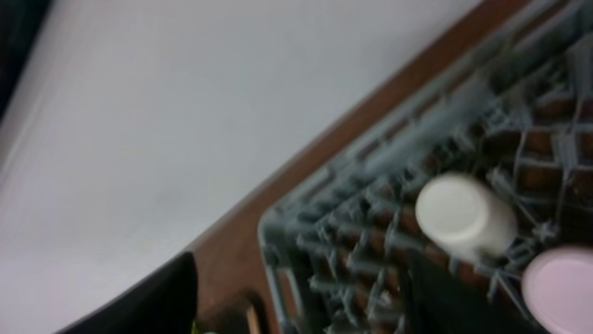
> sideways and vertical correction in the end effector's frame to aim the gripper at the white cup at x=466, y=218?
13.8 cm right / 6.7 cm down
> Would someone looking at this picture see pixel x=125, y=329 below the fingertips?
yes
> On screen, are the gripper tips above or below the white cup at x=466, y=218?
below
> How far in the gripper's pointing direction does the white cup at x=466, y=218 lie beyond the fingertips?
13.1 cm
